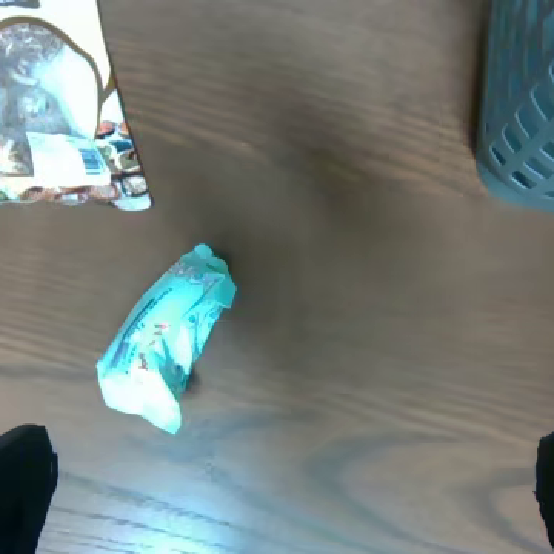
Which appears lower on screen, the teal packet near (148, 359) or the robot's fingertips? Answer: the robot's fingertips
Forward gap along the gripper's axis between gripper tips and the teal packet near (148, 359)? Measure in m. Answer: around 0.171 m
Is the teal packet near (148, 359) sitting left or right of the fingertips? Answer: left
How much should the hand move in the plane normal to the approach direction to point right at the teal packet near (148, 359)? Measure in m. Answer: left: 0.085 m and down: 0.099 m
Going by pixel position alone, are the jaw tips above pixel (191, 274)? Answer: no
